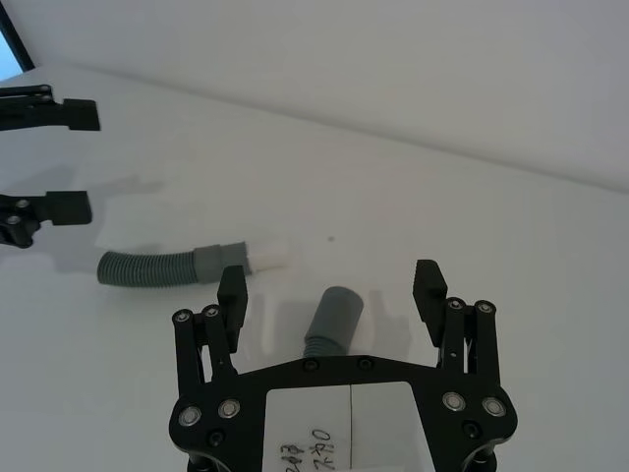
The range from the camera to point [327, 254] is 34.1 centimeters.
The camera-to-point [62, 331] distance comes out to 28.0 centimeters.
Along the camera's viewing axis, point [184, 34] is 51.2 centimeters out.
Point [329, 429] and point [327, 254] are 24.3 centimeters apart.
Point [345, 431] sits 10.0 centimeters from the camera.
